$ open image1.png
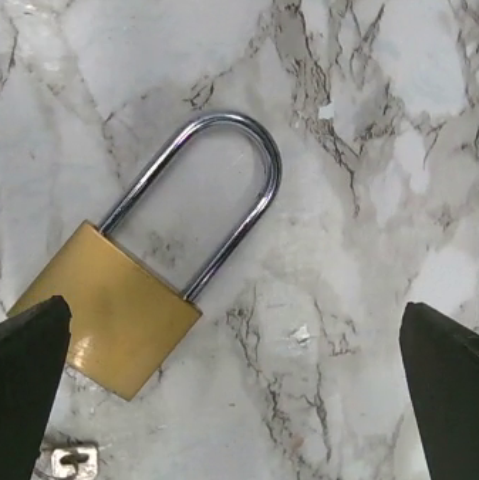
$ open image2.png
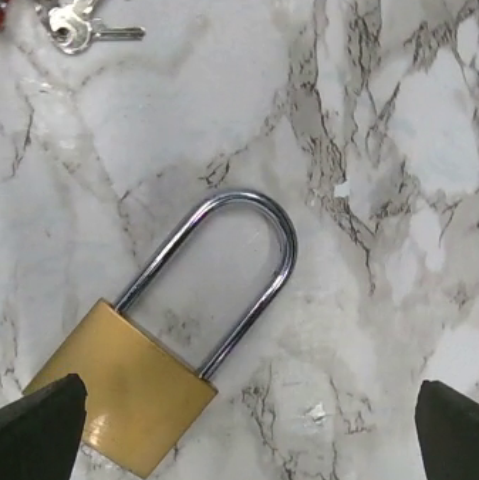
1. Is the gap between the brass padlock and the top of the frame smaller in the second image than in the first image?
no
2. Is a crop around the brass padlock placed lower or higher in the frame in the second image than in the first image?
lower
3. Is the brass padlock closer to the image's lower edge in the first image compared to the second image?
no
